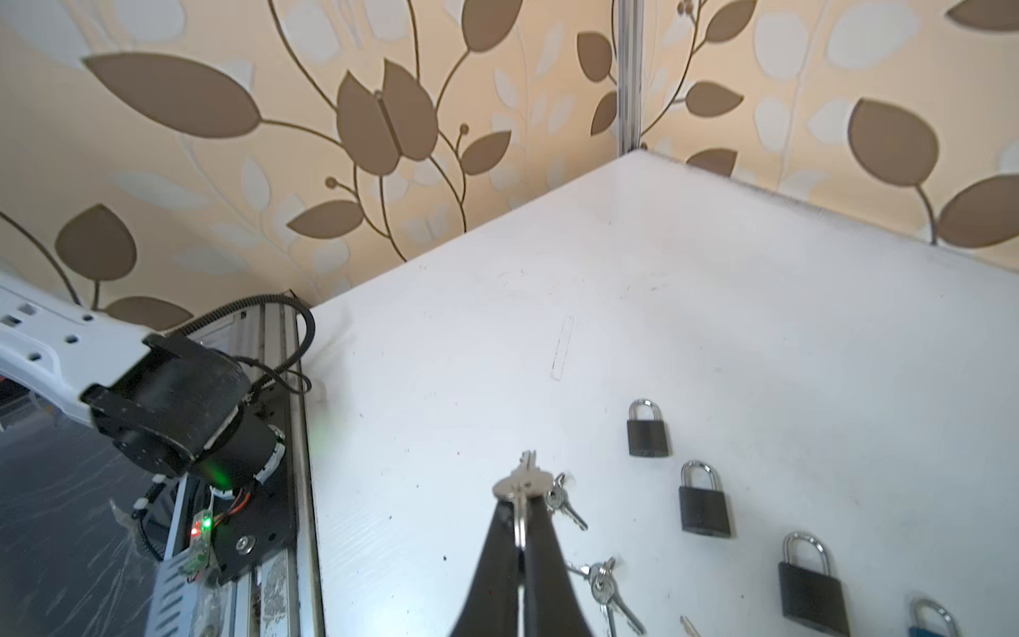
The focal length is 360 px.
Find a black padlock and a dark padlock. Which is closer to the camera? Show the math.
Black padlock: at (645, 432), depth ≈ 31.5 cm
Dark padlock: at (812, 591), depth ≈ 22.3 cm
Depths: 22.3 < 31.5
Closer: dark padlock
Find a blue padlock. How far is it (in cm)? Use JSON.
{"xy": [929, 602], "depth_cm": 21.7}
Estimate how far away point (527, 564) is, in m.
0.07
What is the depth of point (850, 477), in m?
0.27
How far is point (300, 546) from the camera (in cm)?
31.0
